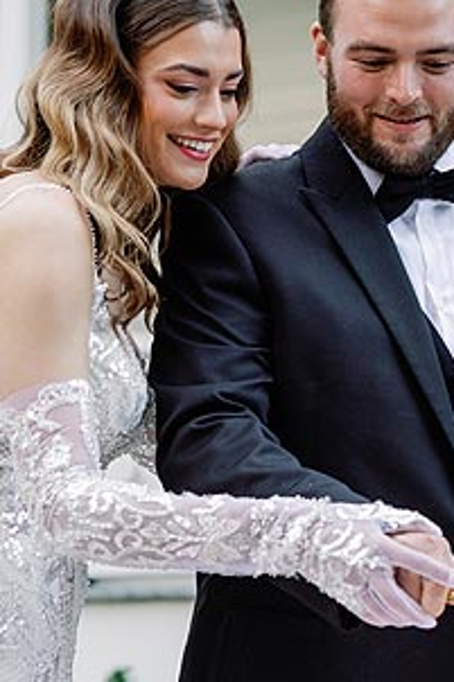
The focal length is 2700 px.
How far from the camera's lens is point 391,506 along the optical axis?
3.99 meters

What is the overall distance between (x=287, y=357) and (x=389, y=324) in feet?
0.54

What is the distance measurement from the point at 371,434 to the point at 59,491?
50cm

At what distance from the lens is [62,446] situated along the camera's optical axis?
393cm

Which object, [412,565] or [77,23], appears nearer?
[412,565]

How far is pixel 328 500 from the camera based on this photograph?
3.81 metres

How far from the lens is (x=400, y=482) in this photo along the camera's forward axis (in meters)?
4.09

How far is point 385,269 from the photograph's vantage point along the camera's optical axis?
4185 mm

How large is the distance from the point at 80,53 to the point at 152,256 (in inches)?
13.9

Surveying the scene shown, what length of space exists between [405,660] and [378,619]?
0.36 m

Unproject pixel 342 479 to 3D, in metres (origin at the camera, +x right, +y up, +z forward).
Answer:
(0.17, -0.21, 4.09)

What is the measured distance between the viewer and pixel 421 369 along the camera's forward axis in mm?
4093

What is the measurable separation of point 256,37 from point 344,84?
9.79m

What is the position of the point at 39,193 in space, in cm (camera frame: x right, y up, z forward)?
(-28, 22, 409)

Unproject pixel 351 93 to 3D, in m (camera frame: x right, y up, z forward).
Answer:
(0.19, 0.38, 4.18)

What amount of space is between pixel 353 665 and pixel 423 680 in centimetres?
11

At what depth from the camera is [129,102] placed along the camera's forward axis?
13.9ft

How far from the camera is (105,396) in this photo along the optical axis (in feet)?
13.7

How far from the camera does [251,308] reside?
4161 millimetres
